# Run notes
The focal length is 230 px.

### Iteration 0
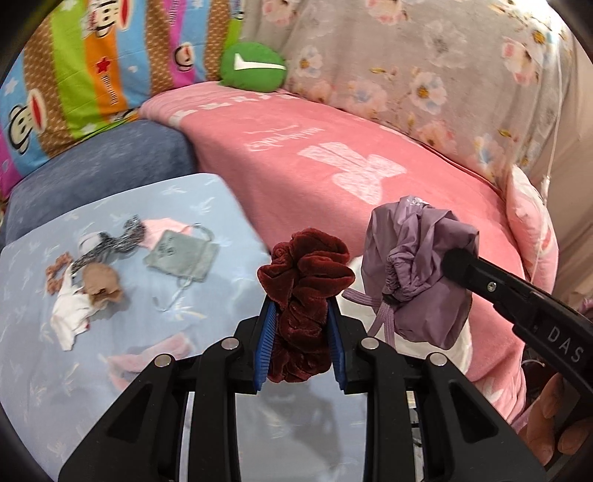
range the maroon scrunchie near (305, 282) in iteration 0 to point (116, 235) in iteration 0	360 mm

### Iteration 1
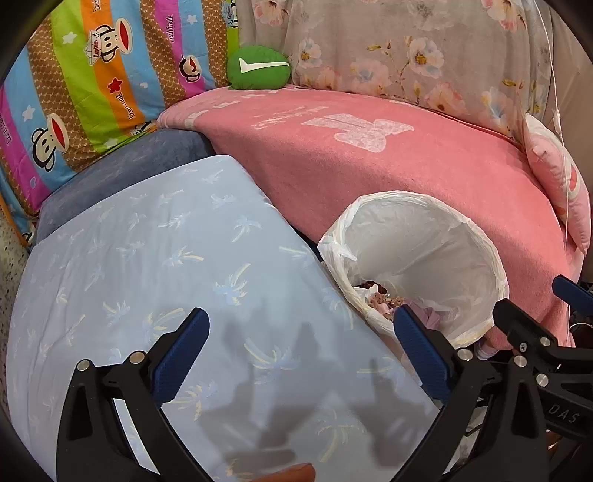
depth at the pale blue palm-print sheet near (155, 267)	250 mm
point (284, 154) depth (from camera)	466 mm
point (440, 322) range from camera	324 mm
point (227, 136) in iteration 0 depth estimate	510 mm
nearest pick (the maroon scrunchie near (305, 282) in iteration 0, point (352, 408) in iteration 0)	The maroon scrunchie near (305, 282) in iteration 0
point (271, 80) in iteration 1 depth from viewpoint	971 mm
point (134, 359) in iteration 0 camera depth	183 mm
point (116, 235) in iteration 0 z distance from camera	289 mm
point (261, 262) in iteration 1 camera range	258 mm
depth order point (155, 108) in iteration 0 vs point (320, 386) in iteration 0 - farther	Point (155, 108) in iteration 0
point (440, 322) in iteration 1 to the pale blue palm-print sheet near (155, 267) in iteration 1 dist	447 mm
